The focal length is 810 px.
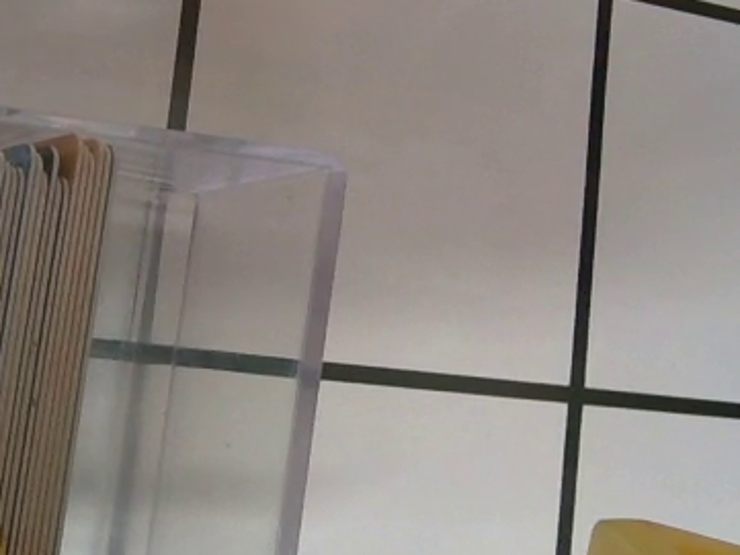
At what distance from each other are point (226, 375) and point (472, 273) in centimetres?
6.1

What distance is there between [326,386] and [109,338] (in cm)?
4.8

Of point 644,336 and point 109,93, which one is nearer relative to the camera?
point 109,93

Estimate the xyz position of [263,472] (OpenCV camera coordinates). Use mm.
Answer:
(-23, 41, 171)

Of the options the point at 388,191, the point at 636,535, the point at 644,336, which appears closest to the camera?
the point at 636,535

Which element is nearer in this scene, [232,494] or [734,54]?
[232,494]

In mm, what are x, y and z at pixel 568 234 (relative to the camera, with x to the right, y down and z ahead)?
(46, -10, 198)

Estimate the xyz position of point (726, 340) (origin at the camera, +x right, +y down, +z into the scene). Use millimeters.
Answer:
(88, 16, 212)

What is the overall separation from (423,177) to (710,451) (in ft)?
0.326

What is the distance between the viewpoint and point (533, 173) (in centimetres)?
19.6

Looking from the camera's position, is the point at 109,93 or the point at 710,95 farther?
the point at 710,95

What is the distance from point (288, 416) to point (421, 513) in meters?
0.038

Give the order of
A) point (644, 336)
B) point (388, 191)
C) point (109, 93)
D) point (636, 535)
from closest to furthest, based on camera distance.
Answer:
1. point (636, 535)
2. point (109, 93)
3. point (388, 191)
4. point (644, 336)

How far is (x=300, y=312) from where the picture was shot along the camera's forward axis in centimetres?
17.5

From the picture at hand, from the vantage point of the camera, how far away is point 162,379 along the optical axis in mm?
165

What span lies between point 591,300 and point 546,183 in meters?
0.030

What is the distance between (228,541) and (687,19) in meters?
0.169

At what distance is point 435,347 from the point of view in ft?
0.609

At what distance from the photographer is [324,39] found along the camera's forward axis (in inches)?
7.08

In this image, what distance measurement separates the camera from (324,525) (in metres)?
0.175

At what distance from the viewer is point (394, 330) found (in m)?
0.182

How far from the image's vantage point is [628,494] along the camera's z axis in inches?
7.91

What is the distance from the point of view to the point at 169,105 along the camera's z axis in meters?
0.167
